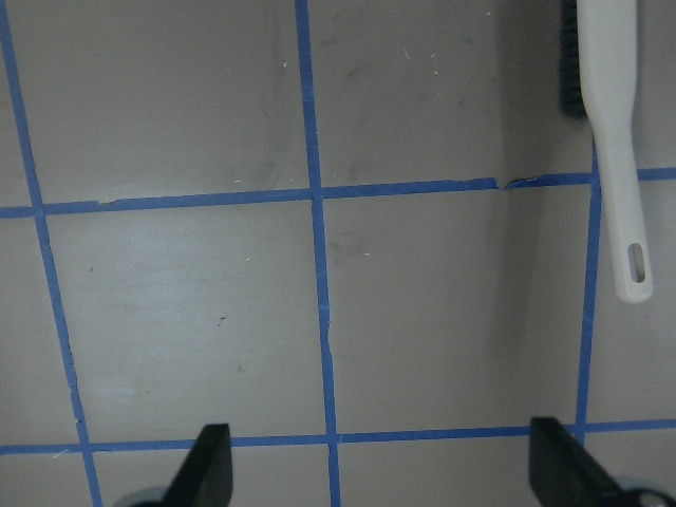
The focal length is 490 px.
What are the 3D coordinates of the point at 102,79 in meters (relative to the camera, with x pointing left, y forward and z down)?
(0.193, 0.400, -0.144)

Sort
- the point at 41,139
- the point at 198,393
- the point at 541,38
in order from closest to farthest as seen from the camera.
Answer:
the point at 541,38
the point at 41,139
the point at 198,393

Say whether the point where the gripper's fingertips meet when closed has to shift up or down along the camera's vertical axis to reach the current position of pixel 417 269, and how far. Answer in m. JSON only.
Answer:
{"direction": "up", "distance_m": 0.045}

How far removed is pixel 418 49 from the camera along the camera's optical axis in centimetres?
39.0

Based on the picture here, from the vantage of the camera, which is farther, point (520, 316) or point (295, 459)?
point (295, 459)

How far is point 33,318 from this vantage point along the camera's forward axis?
0.45 m

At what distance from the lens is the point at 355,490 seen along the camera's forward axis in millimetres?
492

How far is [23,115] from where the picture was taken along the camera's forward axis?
0.41 m

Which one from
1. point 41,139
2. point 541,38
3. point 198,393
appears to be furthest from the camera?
point 198,393

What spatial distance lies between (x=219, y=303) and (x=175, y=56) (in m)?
0.21

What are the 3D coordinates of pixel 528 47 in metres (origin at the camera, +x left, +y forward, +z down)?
(-0.150, 0.389, -0.166)

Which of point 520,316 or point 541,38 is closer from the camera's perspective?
point 541,38

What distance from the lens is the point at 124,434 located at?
1.578 feet

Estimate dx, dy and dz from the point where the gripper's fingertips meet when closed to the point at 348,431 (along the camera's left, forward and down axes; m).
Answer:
(0.004, 0.315, 0.113)

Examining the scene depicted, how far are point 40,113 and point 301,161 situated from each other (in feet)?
0.72

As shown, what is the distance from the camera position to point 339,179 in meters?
0.42

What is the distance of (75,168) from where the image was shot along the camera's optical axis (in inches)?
16.47

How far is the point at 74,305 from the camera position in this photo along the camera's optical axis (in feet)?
1.47

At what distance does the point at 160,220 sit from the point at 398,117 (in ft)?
0.73

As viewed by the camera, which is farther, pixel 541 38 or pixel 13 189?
pixel 13 189

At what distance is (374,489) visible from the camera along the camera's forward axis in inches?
19.35

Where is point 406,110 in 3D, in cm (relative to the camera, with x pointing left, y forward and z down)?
(-5.5, 40.2, -11.9)

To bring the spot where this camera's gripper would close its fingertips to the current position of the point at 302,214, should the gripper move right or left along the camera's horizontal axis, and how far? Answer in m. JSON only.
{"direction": "left", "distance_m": 0.044}

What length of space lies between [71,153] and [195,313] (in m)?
0.17

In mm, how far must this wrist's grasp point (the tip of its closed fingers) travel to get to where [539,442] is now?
50

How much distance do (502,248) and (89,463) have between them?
0.45m

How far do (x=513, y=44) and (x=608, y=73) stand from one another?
8.0 cm
